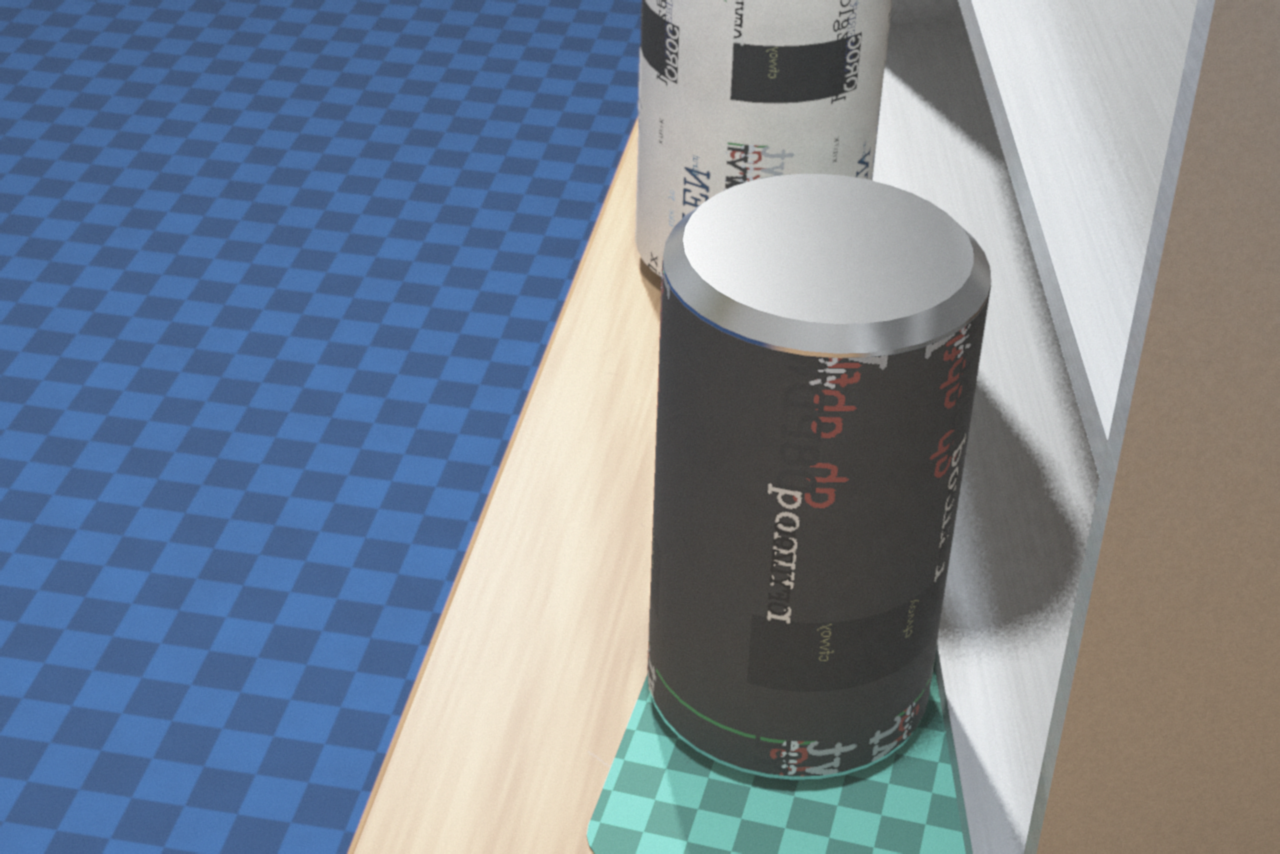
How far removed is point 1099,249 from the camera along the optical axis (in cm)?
36.2

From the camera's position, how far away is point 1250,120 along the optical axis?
27.1 centimetres

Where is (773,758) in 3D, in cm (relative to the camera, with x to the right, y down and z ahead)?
(2.9, 7.3, 43.9)

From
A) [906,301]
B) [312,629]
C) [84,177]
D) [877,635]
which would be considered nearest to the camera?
[906,301]

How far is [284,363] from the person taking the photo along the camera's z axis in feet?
6.67

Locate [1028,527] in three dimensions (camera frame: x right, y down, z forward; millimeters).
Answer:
(100, 26, 511)

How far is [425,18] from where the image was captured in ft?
8.87

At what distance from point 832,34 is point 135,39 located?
7.337ft

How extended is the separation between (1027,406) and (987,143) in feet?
0.51

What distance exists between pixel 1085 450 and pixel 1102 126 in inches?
6.14

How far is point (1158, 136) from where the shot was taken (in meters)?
0.40

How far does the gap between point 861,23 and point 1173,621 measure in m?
0.27

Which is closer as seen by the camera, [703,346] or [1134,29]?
[703,346]

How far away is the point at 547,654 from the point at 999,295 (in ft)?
0.66

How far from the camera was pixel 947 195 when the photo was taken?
650 millimetres

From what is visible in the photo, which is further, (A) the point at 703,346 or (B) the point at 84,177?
(B) the point at 84,177

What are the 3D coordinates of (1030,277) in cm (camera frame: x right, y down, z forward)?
(11.9, -4.6, 61.0)

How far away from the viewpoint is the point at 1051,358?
0.57 meters

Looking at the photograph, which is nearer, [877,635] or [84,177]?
[877,635]

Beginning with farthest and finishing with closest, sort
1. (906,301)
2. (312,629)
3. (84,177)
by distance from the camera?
(84,177)
(312,629)
(906,301)

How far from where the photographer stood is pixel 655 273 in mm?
621

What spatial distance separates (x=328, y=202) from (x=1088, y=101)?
6.398 ft

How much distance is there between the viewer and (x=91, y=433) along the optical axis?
1928mm
